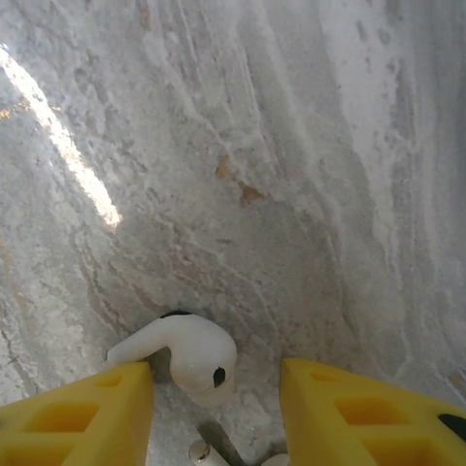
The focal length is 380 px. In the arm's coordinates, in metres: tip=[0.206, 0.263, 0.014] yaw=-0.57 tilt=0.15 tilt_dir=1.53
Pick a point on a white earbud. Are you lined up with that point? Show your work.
White earbud: at (204, 351)
Going straight down, the gripper lands at: (215, 376)
Gap right in the picture ≈ -0.003 m
Gap up in the picture ≈ 0.011 m
Picture right, in the arm's axes = (cos(yaw), sin(yaw)) = (cos(-0.57), sin(-0.57)) = (0.842, -0.540)
Picture up, in the arm's axes = (-sin(yaw), cos(yaw)) = (0.540, 0.842)
Move = gap right × picture right + gap up × picture up = -0.003 × (0.842, -0.540) + 0.011 × (0.540, 0.842) = (0.003, 0.011) m
Goal = tip + move = (0.206, 0.263) + (0.003, 0.011) = (0.209, 0.274) m
Distance to move = √(0.003² + 0.011²) = 0.011 m
Lined up (within 0.02 m)? 0.011 < 0.02, so yes
